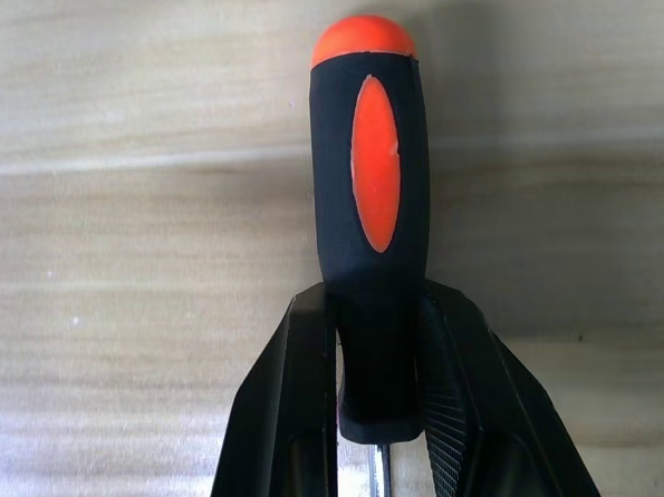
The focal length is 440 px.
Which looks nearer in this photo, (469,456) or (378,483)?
(469,456)

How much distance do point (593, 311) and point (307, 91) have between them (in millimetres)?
90

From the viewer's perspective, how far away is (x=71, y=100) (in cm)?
12.1

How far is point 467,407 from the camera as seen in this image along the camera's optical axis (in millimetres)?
61

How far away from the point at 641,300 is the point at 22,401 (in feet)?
0.532

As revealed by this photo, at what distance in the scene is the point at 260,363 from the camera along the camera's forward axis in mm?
70

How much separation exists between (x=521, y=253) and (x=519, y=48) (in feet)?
0.168

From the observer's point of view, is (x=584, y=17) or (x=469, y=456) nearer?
(x=469, y=456)

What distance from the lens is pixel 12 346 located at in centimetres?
11.9

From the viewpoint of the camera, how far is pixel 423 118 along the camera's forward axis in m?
0.092

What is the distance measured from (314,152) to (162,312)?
60 millimetres

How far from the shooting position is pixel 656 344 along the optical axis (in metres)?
0.103

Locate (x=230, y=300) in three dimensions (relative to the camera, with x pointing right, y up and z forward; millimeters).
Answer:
(-27, -14, 115)

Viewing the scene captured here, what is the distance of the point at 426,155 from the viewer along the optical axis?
91 millimetres

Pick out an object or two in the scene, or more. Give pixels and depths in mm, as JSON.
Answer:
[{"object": "screwdriver", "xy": [368, 198], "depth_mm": 85}]

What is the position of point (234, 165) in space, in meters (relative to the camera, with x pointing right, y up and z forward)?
(-0.026, 0.022, 0.116)

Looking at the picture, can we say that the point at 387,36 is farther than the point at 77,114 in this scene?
No

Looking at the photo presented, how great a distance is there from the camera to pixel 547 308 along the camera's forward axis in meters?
0.105
